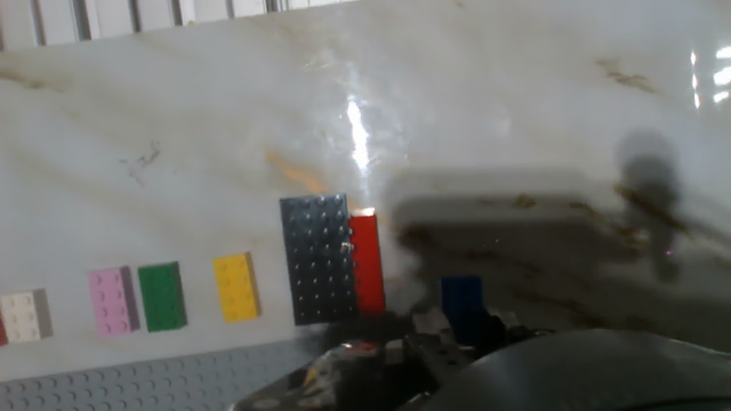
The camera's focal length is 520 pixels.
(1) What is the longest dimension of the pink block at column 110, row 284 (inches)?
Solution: It comes to about 1.2 inches.
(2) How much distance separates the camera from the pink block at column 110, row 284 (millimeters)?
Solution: Approximately 248 millimeters.
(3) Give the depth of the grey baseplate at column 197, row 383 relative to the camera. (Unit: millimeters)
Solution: It's roughly 257 millimeters from the lens.
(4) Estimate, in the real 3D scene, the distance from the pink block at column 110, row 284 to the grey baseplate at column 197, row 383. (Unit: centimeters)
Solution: Close to 6.4 centimeters.
